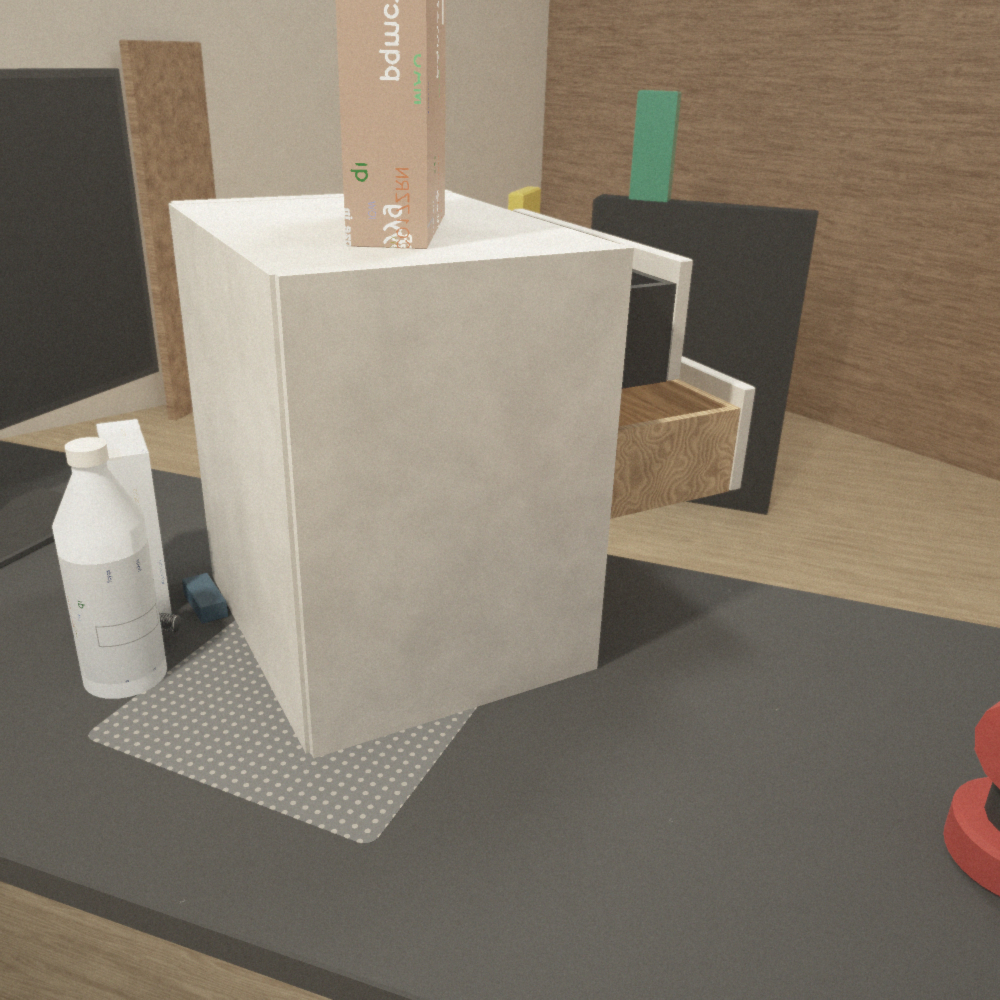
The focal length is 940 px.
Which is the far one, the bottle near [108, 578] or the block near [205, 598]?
the block
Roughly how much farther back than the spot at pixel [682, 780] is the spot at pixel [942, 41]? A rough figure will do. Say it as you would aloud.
two thousand two hundred eighty-nine millimetres
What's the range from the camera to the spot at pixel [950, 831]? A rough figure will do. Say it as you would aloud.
six hundred sixty-three millimetres
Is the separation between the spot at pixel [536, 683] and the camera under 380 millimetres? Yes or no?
no
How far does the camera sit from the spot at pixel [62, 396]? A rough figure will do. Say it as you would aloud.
one thousand one hundred seven millimetres
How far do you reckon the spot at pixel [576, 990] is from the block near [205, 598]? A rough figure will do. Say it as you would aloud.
five hundred fifteen millimetres
